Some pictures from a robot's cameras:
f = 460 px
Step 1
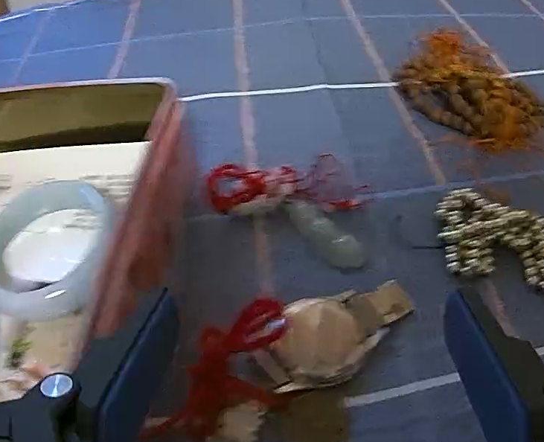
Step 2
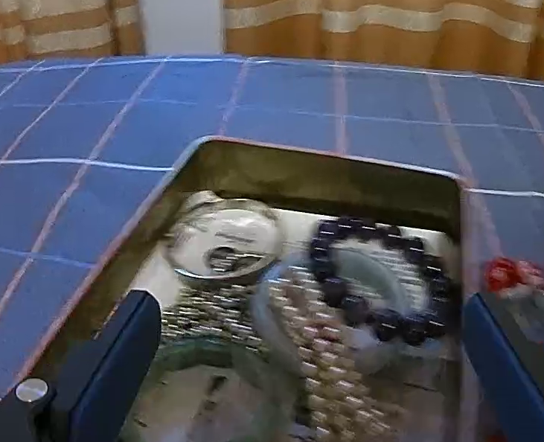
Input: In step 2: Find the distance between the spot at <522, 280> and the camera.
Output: 21.7 centimeters
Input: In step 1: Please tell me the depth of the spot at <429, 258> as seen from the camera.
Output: 18.4 centimeters
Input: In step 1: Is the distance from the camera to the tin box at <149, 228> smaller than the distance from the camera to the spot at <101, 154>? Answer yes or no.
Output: yes
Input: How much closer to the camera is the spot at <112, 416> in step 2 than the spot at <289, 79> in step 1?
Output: 19.1 centimeters
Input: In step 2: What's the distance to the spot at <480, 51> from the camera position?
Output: 75.0 centimeters
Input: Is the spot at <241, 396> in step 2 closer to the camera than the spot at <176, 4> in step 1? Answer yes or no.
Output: yes
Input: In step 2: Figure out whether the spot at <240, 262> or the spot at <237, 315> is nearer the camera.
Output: the spot at <237, 315>
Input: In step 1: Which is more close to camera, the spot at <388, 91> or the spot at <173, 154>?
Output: the spot at <173, 154>
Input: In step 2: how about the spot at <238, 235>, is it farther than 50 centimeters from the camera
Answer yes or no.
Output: no
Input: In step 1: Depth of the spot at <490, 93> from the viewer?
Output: 22.9 centimeters
